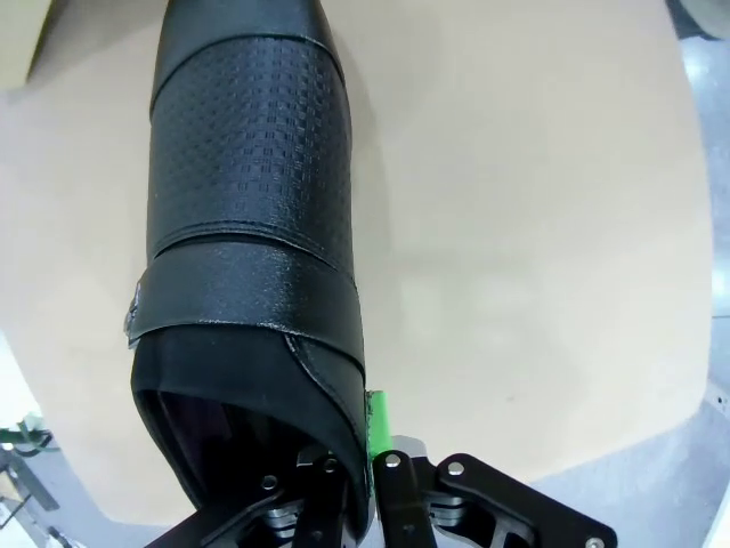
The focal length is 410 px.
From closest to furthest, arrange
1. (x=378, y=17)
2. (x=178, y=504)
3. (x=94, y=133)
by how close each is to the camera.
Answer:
1. (x=378, y=17)
2. (x=94, y=133)
3. (x=178, y=504)

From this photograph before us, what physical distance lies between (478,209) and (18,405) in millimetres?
571

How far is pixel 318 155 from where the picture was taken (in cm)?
11.4

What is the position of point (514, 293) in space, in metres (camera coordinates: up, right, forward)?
(-0.005, 0.094, 0.245)

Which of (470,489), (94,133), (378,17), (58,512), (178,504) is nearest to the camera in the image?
(470,489)

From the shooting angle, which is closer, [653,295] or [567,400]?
[653,295]

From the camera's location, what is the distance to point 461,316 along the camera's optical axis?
0.823ft

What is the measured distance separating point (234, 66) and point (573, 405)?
0.289m

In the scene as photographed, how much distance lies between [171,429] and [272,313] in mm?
51

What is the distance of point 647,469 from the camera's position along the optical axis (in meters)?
1.256

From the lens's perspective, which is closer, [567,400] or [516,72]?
[516,72]

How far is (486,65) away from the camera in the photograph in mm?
208

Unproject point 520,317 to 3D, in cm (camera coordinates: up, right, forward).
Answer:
(-2.1, 10.0, 24.9)

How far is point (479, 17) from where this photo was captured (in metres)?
0.199

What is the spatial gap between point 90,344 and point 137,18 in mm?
245

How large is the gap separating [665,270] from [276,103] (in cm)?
26.8

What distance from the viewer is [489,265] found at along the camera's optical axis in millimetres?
241

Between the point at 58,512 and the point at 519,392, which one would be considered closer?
the point at 519,392

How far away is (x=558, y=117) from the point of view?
213 millimetres

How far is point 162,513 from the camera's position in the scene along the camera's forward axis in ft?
1.069

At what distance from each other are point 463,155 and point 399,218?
52 millimetres

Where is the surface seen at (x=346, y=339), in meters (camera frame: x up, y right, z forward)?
(-0.014, -0.004, 0.108)

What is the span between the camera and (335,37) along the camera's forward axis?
8.21 inches
